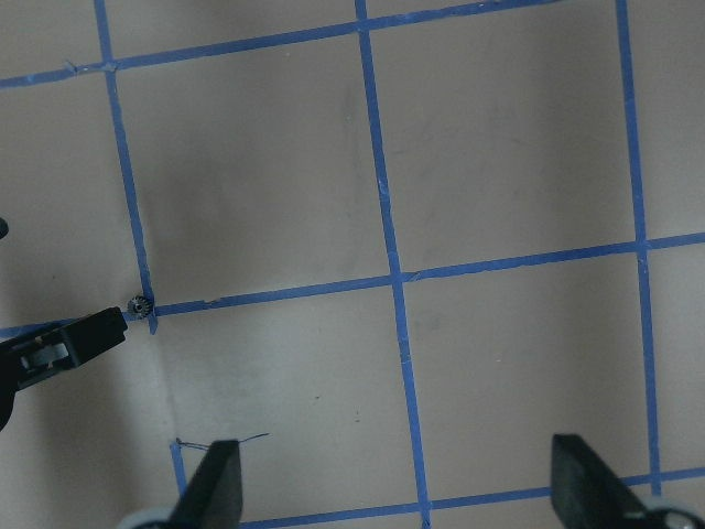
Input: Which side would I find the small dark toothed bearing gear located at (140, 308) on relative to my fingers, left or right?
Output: left
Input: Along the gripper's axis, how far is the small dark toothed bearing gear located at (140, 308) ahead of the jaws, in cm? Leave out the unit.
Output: 34.6
